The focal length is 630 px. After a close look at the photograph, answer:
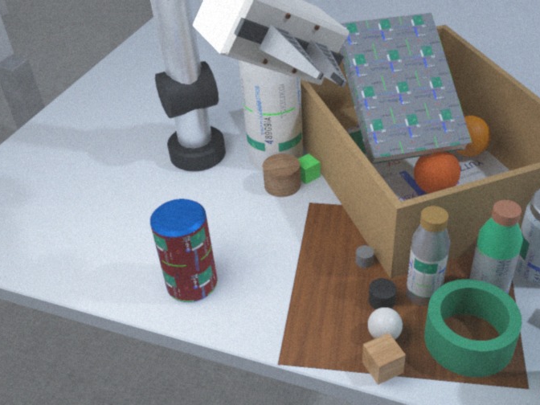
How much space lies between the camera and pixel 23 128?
113.5 centimetres

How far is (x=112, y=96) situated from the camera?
1201 millimetres

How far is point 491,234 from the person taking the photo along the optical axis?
2.304 ft

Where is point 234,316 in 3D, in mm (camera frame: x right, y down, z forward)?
(-44, 140, 782)

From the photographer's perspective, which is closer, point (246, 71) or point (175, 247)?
point (175, 247)

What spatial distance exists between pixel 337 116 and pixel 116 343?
1099 mm

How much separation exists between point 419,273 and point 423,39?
37.3 centimetres

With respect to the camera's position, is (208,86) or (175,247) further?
(208,86)

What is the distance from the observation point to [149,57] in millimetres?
1310

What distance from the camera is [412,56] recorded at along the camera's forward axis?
2.983 feet

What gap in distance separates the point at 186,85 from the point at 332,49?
1.306 feet

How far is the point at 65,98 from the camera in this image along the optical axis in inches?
47.42

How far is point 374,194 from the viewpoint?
790mm

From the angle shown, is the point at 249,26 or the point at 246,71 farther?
the point at 246,71

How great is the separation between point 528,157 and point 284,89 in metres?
0.383

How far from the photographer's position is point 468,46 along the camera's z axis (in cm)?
102.0

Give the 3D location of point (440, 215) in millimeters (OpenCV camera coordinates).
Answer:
(191, 15, 700)
